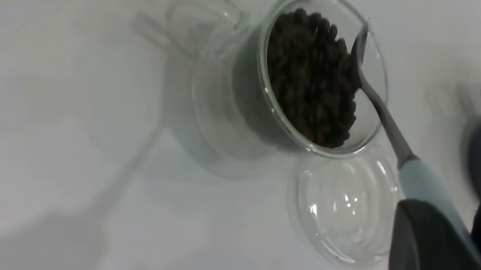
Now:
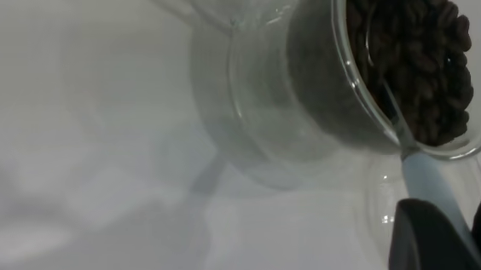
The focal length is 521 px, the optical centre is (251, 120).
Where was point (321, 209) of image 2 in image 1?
[261, 196]
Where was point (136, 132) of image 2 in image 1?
[122, 132]
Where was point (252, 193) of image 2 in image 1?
[207, 182]
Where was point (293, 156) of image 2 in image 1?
[241, 155]
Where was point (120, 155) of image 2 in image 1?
[110, 149]
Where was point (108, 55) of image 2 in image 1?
[103, 75]
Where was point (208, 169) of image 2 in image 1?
[175, 162]
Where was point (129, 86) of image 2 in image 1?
[118, 98]
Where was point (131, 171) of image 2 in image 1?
[117, 161]
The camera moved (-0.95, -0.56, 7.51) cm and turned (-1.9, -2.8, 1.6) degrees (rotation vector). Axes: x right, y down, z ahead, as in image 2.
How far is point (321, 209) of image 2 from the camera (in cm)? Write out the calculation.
Match in image 1: (261, 196)
Lens distortion: small
Corrected for the turn = (261, 196) rotated by (1.9, 2.8, -1.6) degrees = (288, 178)
Shift in x = 288 - 321 = -33 px
Pixels from centre = 288 - 251 = 37 px
Depth = (focal length × move right - pixels from centre × move ahead) / shift = (521 × (-0.95) - 37 × 7.51) / (-33) = (-494.95 - 277.87) / (-33) = -772.82 / (-33) = 23.4 cm
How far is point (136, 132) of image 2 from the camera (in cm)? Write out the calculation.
Match in image 1: (122, 132)
Lens distortion: small
Corrected for the turn = (122, 132) rotated by (1.9, 2.8, -1.6) degrees = (149, 118)
Shift in y = 118 - 132 = -14 px
Pixels from centre = 118 - 120 = -2 px
Depth = (focal length × move down - pixels from centre × move ahead) / shift = (521 × (-0.56) - (-2) × 7.51) / (-14) = (-291.76 - (-15.02)) / (-14) = -276.74 / (-14) = 19.8 cm
